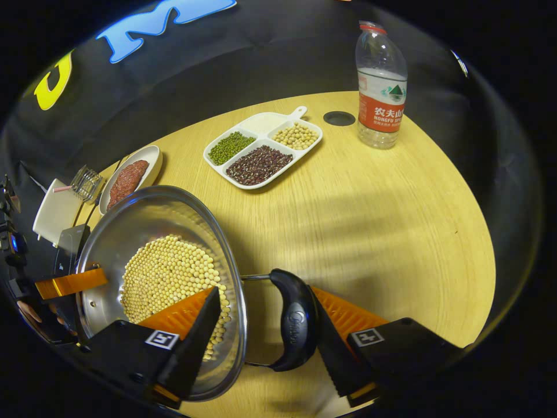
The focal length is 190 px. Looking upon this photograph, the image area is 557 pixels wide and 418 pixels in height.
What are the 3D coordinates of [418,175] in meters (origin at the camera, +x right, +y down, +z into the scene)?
(0.178, -0.048, 0.183)

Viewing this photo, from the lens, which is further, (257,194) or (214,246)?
(257,194)

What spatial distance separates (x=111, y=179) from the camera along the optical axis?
0.326 m

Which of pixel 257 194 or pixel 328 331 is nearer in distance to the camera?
pixel 328 331

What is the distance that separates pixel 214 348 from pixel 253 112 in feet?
1.515

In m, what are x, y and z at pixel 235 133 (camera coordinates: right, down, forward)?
(-0.073, -0.150, 0.296)

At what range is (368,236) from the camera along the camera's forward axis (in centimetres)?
16.3

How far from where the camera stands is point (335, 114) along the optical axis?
28.9 cm

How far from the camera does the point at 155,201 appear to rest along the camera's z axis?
0.175m

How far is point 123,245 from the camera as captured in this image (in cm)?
19.2

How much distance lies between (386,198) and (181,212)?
0.220 metres

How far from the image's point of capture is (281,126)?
266 mm

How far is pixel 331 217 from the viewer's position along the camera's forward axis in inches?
7.23

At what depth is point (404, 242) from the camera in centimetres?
14.9

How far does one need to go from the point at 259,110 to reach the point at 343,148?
24.1cm

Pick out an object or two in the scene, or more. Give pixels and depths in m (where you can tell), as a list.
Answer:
- water bottle (380, 87)
- divided bean tray (262, 147): 0.256 m

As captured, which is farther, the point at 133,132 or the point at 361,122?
the point at 133,132

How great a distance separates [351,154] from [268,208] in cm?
13.7
